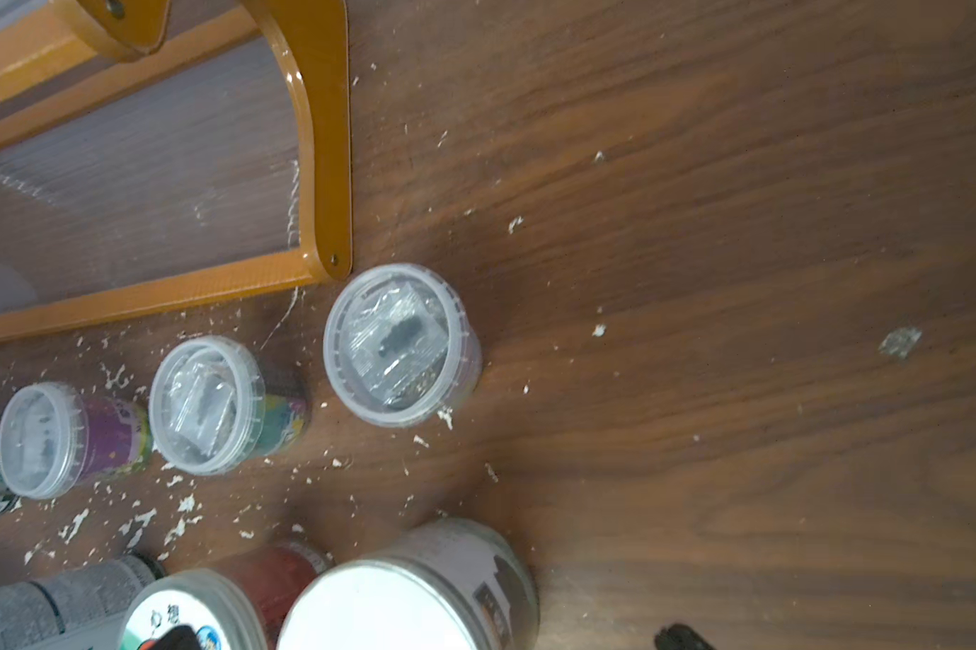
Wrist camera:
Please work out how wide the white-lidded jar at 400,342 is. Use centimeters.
6.9
